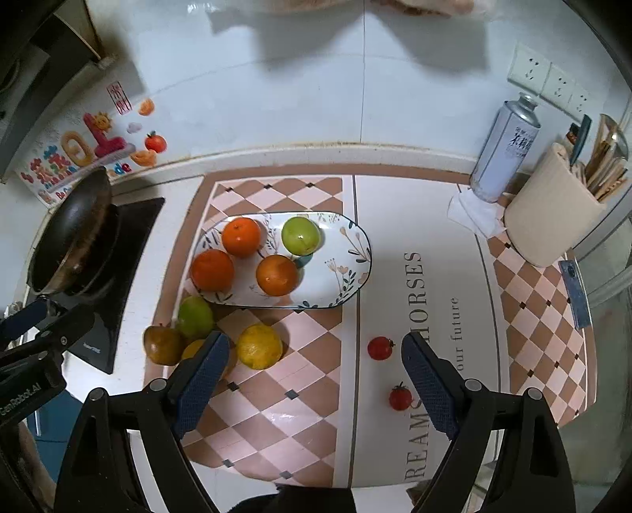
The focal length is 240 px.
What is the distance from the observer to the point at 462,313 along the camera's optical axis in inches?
12.32

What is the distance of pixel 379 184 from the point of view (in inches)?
17.06

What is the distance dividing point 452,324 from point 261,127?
1.549 ft

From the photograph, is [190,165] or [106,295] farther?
[190,165]

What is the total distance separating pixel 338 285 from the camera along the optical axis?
339 mm

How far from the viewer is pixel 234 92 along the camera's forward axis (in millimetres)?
327

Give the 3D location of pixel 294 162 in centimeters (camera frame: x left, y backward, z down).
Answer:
(4.2, -46.9, -21.6)

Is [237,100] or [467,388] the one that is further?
[237,100]

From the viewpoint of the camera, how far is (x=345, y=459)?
9.47 inches

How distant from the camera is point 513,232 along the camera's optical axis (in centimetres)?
34.3

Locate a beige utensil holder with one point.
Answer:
(553, 212)

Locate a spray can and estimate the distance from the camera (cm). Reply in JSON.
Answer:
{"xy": [503, 151], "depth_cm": 29.7}

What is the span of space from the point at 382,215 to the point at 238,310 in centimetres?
28.0

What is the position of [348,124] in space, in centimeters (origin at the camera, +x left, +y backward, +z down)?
(-6.2, -39.1, -26.5)

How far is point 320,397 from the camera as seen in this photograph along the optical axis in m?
0.28

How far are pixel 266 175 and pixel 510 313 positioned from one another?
52.5cm

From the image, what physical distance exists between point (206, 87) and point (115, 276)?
16.19 inches

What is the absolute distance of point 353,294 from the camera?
0.34 meters

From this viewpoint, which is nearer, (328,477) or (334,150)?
(328,477)
